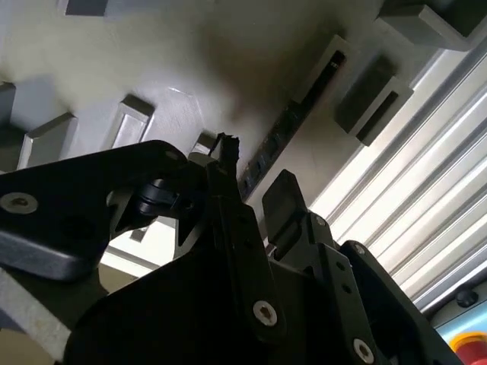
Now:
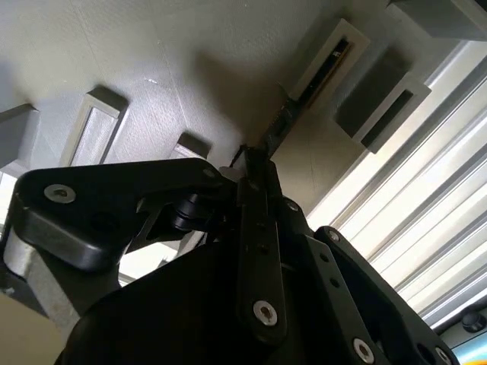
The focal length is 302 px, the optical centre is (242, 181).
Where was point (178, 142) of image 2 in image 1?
[197, 141]
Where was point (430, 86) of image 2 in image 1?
[414, 87]
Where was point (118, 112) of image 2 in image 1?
[147, 117]
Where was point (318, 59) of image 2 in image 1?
[317, 69]
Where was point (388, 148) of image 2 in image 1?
[380, 141]
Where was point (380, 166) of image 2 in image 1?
[375, 157]
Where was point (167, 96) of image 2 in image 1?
[187, 102]
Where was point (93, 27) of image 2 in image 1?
[126, 46]
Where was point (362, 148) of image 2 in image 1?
[358, 142]
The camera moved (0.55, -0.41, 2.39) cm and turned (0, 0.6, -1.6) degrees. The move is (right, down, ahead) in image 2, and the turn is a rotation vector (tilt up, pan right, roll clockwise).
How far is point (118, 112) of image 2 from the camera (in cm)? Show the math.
In image 1: (147, 117)
Lens distortion: small
With the camera's turn undone = (147, 117) rotated by (0, -0.6, 1.6) degrees = (145, 114)
Shift in x = 145 - 118 = 27 px
Pixels from centre = 145 - 242 = -97 px
Depth = (focal length · move right - pixels from centre · move ahead) / shift = (302 · 0.55 - (-97) · 2.39) / 27 = (166.1 - (-231.83)) / 27 = 397.93 / 27 = 14.7 cm
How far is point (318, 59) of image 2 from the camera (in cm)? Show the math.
In image 1: (317, 69)
Lens distortion: small
With the camera's turn undone = (317, 69) rotated by (0, -0.6, 1.6) degrees = (317, 71)
Shift in y = 71 - 59 = 12 px
Pixels from centre = 71 - 181 = -110 px
Depth = (focal length · move down - pixels from centre · move ahead) / shift = (302 · (-0.41) - (-110) · 2.39) / 12 = (-123.82 - (-262.9)) / 12 = 139.08 / 12 = 11.6 cm
